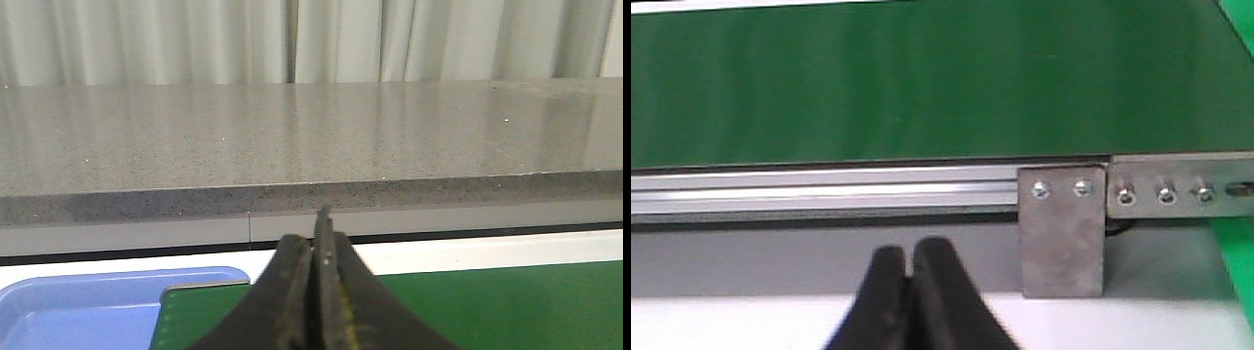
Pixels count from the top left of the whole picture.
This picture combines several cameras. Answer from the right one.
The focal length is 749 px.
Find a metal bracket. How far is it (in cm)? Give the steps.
Pixel: (1063, 232)
Edge pixels: (1019, 232), (1104, 232)
Size in the image = 1104 - 1019 = 85 px
Actual size ~ 3.4 cm
Depth = focal length * actual size / size in the image = 749 * 3.4 / 85 = 30.0 cm
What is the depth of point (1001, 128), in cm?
31.3
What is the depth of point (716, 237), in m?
0.39
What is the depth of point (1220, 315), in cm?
30.9
